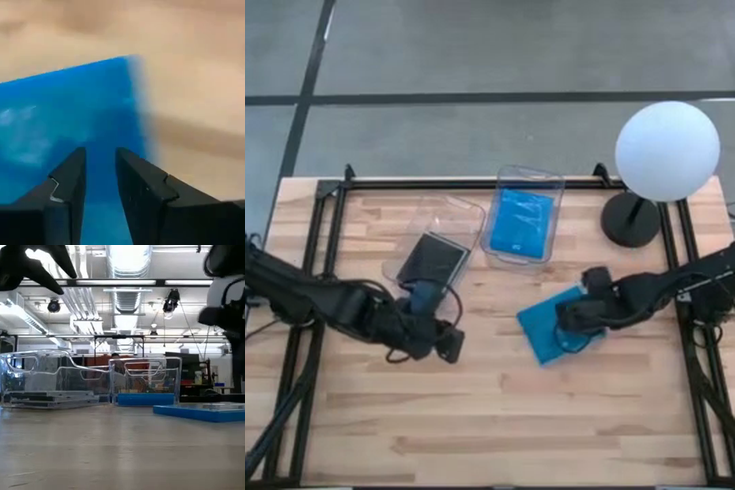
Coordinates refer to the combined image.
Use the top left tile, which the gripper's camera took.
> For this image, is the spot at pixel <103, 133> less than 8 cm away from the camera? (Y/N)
N.
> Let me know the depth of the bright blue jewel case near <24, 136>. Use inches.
Around 6.0 in.
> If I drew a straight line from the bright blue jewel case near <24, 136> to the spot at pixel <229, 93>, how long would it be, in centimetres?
Around 14.8 cm.
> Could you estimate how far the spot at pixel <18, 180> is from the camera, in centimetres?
Around 15.1 cm.
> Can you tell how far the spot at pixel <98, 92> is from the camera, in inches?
Around 6.3 in.
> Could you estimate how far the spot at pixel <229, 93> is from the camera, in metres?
Around 0.169 m.
